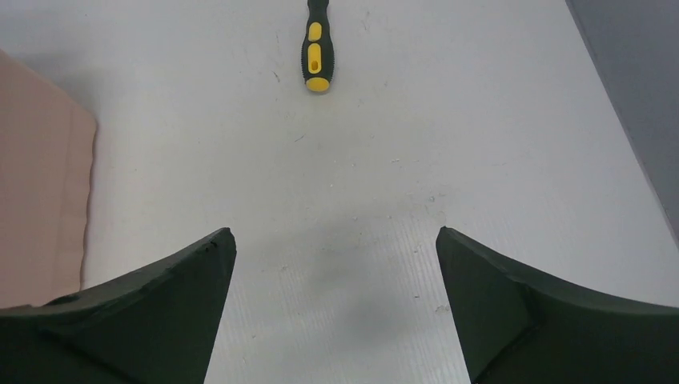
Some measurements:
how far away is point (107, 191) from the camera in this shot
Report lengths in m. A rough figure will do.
The camera is 0.32 m from point (107, 191).
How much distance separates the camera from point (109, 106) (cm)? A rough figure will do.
Estimated at 34 cm.
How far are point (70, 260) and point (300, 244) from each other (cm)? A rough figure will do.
It's about 19 cm.
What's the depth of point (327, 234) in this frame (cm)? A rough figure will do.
It's roughly 30 cm from the lens.
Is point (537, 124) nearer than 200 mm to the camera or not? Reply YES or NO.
NO
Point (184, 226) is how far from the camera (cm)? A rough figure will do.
That's 31 cm.
